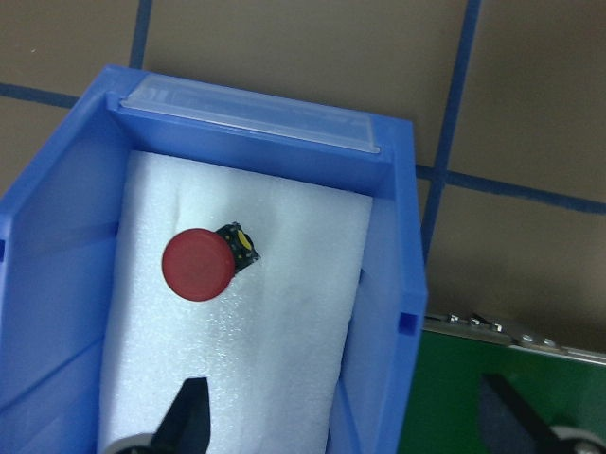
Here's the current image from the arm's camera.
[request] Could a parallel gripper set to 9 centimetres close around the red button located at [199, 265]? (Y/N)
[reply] Y.
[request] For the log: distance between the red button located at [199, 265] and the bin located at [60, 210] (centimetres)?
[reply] approx 8.1 centimetres
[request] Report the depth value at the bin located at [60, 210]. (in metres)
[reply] Roughly 0.234 metres.
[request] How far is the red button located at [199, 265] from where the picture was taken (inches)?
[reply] Close to 9.0 inches.
